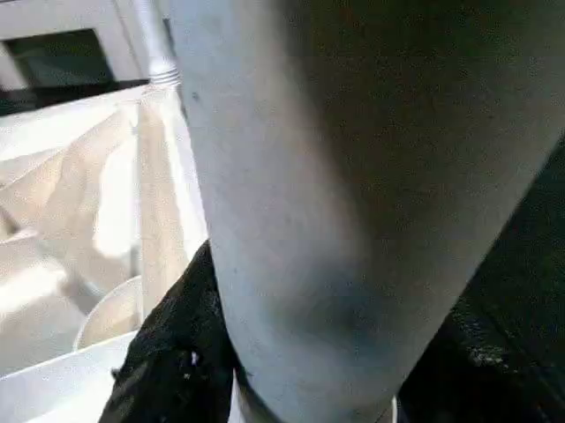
The tube at column 353, row 176 lies at roughly four centimetres from the camera.
Point column 232, row 174 lies at roughly five centimetres from the camera.
Point column 365, row 34 lies at roughly three centimetres from the camera.
Point column 463, row 358 lies at roughly seven centimetres from the camera.
